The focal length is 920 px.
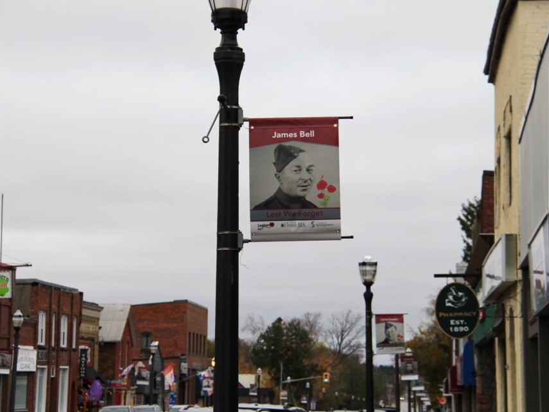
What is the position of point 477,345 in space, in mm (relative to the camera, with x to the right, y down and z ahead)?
(6687, 4581, 30313)

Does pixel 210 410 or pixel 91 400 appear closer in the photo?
pixel 210 410

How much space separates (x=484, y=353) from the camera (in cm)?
3042

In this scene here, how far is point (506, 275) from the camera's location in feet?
66.8

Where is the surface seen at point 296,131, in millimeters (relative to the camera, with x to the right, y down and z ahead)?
(208, -708, 8774)

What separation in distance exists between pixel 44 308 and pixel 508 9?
127ft

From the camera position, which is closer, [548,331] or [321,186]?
[321,186]

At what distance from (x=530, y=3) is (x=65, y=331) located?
4247 centimetres

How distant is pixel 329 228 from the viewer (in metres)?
8.68

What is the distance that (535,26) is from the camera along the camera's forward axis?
64.5 feet

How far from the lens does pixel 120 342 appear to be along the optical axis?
69.0 metres

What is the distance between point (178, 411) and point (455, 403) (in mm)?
34579

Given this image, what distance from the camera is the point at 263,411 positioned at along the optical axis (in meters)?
14.7

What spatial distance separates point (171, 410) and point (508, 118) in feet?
38.3

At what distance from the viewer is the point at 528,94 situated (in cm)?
1983

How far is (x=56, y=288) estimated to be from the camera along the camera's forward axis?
55218 millimetres

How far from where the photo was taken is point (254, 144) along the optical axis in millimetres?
8703

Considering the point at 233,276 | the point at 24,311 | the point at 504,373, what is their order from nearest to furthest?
1. the point at 233,276
2. the point at 504,373
3. the point at 24,311

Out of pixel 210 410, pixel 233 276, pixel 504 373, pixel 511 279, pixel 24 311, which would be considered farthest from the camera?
pixel 24 311

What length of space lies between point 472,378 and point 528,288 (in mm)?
13899

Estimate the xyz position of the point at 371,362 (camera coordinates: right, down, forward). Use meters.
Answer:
(2.49, 4.00, 23.63)

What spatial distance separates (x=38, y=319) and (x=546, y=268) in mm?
42164

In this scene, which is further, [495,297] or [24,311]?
[24,311]
